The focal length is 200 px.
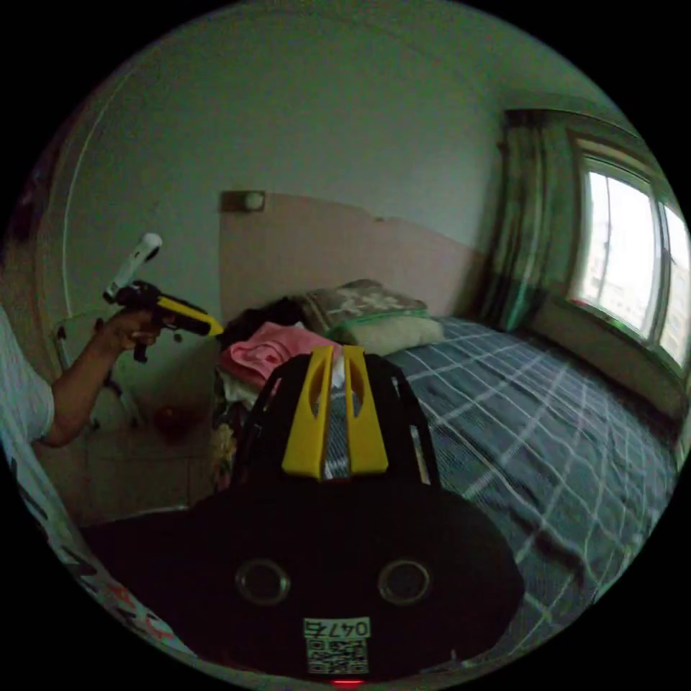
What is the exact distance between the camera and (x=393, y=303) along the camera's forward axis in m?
0.872

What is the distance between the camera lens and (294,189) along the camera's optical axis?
712mm

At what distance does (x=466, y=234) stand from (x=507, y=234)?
471 mm

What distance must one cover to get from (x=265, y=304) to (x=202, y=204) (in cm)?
55.6

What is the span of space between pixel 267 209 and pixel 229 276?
0.337 m

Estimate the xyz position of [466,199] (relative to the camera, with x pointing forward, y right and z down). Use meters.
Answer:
(1.062, 0.878, -1.096)

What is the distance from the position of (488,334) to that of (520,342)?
294mm

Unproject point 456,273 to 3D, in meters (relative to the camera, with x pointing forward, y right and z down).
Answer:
(1.349, 0.851, -0.592)

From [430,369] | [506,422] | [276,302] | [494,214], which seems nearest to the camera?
[506,422]

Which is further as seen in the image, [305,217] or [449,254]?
[449,254]

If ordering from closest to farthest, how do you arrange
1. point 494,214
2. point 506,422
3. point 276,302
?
point 506,422 < point 276,302 < point 494,214

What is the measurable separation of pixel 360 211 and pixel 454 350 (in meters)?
0.841

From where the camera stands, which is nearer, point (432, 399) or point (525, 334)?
point (432, 399)

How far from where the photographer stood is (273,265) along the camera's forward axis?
0.852 metres

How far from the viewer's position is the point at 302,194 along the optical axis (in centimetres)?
73.8

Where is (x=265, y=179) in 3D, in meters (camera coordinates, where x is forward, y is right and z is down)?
(0.638, -0.344, -0.728)

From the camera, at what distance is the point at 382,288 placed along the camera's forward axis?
1029 mm

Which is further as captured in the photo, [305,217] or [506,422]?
[305,217]

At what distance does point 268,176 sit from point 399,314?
0.834 m

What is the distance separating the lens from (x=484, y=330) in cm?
129.5

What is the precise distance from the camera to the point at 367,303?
83.0 centimetres

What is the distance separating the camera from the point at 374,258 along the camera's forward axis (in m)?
1.039

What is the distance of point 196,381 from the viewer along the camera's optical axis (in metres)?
0.954
